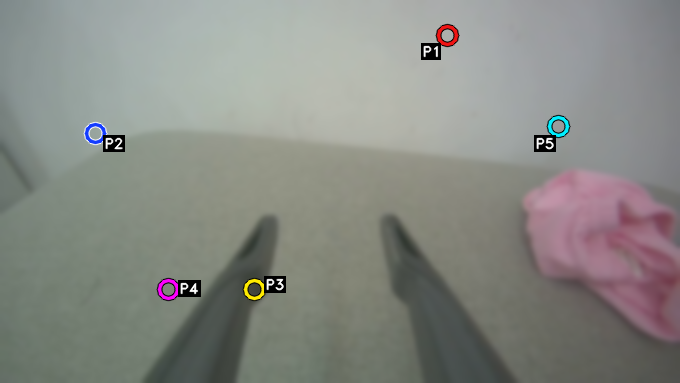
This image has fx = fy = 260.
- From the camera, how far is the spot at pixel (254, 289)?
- ~0.083 m
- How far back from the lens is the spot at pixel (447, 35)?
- ~0.482 m
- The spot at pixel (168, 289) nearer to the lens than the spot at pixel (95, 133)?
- Yes
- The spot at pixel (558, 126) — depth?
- ~0.569 m
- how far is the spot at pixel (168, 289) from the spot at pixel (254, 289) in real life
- ~0.157 m
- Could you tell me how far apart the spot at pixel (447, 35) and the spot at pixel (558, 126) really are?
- ~0.338 m
